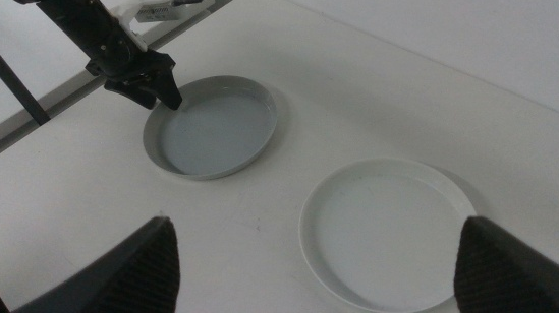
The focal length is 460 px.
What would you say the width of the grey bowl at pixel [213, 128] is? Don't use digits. Eighteen centimetres
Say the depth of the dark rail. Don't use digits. Fifty-nine centimetres
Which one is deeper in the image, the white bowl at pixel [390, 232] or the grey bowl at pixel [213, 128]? The grey bowl
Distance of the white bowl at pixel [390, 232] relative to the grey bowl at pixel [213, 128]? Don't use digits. Twenty-seven centimetres
